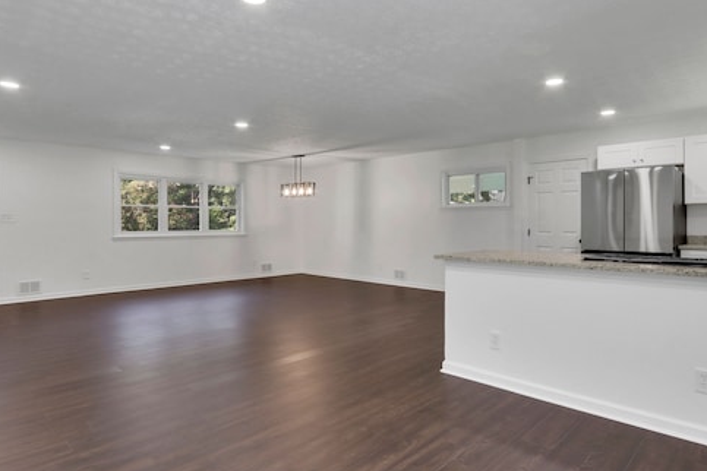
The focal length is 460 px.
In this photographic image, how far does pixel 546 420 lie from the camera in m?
2.78

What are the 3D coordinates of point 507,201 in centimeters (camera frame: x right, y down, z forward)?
(241, -54, 696)

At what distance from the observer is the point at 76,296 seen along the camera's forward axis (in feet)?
25.0

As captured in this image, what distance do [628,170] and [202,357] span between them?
4.87 metres

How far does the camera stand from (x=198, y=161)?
9089mm

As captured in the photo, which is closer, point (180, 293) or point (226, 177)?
point (180, 293)

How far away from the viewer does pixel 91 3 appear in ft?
8.65

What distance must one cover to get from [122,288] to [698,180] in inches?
338

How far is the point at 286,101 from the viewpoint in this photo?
4.64m

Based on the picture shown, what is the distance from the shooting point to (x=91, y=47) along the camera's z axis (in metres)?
3.30

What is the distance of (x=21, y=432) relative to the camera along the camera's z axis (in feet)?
9.14

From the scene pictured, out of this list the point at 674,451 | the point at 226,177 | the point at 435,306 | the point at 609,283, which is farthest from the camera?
the point at 226,177

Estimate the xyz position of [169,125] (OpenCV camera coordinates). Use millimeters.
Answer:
(-2288, -1384, 5825)

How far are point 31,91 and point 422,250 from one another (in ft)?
19.5

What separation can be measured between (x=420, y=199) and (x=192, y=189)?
4.51m

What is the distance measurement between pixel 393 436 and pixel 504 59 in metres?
2.75

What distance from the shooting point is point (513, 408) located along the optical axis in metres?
2.96

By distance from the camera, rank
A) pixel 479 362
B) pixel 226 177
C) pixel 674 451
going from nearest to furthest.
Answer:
1. pixel 674 451
2. pixel 479 362
3. pixel 226 177

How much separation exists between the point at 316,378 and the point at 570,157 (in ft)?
15.3

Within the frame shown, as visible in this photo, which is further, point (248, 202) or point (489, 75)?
point (248, 202)

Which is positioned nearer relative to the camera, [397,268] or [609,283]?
[609,283]

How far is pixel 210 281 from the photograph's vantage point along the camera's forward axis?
9.26 metres

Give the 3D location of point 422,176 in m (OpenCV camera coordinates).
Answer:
(1.27, -1.08, 8.19)
